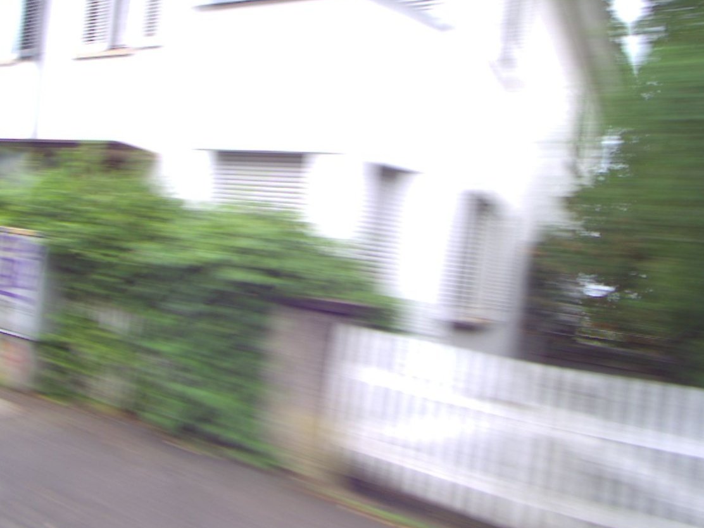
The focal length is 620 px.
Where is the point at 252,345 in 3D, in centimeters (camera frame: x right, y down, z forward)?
(-74, 58, 458)

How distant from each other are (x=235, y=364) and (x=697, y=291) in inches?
137

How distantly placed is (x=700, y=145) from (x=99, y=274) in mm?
4637

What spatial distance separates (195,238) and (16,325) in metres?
2.13

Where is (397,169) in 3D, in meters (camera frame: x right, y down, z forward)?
(0.48, -0.97, 6.84)

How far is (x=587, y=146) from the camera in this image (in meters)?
3.85

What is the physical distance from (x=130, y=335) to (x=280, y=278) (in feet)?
5.50

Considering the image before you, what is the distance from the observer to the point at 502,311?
8991 mm

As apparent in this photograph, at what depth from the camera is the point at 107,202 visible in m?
5.68

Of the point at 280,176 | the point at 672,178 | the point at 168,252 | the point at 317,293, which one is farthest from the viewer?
the point at 280,176

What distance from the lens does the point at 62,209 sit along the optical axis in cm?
568

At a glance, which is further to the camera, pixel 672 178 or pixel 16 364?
pixel 16 364

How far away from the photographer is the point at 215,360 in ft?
15.5

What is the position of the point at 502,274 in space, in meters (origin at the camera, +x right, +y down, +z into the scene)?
(2.07, 0.15, 8.79)

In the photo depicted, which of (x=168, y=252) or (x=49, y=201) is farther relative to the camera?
(x=49, y=201)

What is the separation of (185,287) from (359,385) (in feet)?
5.42

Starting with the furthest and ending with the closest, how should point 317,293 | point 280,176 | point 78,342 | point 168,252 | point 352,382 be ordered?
point 280,176 > point 78,342 > point 168,252 > point 317,293 > point 352,382

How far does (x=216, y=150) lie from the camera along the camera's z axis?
7094 millimetres

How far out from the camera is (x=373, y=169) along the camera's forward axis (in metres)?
6.68

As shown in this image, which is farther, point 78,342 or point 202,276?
point 78,342

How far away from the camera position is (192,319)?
4867 mm

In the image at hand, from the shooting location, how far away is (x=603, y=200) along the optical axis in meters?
3.59

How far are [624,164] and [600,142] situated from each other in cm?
20
